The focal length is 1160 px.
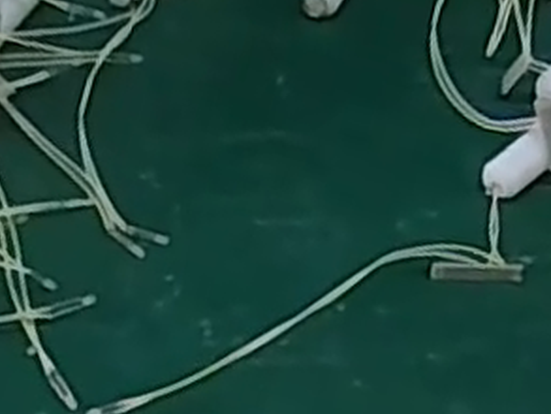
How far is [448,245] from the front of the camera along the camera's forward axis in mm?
464

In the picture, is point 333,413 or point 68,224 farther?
point 68,224

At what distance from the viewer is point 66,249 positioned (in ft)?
1.535

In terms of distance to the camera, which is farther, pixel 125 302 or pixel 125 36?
pixel 125 36

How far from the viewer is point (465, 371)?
1.416 ft

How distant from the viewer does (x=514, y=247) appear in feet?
1.553

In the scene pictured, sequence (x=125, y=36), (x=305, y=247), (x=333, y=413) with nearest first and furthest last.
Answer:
(x=333, y=413) < (x=305, y=247) < (x=125, y=36)

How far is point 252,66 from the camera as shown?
1.817ft

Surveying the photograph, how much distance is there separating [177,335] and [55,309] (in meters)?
0.049

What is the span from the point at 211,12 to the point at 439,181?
0.506 feet

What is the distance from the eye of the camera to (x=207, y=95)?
53.8 cm

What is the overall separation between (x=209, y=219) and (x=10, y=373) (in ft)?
0.349

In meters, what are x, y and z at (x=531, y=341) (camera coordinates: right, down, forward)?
(0.098, 0.052, 0.442)

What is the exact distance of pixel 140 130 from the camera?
1.696 feet

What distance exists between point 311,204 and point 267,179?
0.93 inches

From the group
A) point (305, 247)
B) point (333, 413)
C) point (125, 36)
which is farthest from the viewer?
point (125, 36)

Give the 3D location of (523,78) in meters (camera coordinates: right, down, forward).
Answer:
(0.114, -0.059, 0.531)

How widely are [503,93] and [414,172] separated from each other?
0.222ft

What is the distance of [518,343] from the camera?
1.448ft

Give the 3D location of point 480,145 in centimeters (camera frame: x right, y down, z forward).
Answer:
(9.1, -2.7, 51.3)

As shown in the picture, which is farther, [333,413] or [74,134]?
[74,134]

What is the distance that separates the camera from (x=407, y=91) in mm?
543

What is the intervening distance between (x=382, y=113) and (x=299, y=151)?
4.6cm
